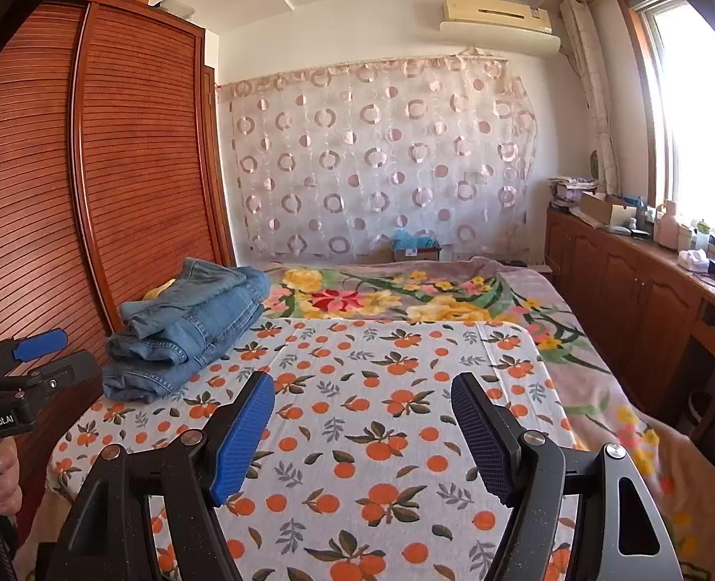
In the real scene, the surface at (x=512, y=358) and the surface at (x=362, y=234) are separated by 6.2 feet, point to point.
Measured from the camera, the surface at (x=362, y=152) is 6.5 feet away.
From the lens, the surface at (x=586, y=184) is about 5.1 feet away.
